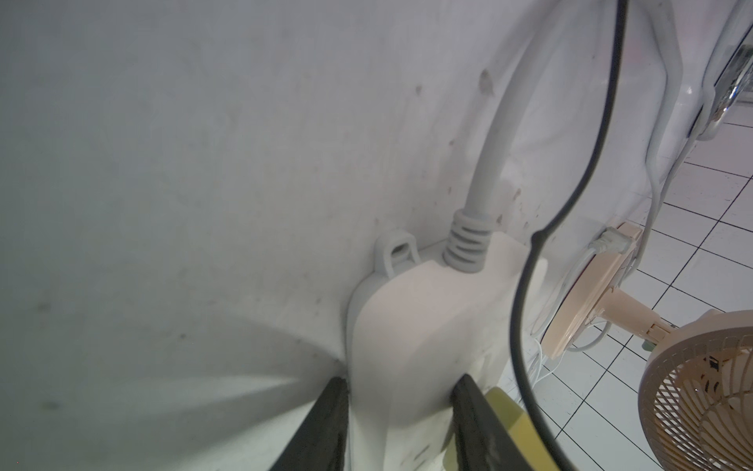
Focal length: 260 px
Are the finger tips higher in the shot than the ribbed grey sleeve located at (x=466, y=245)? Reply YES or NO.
NO

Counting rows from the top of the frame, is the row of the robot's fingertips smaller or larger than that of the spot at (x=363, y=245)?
larger

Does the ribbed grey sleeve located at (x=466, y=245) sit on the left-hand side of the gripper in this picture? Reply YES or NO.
NO

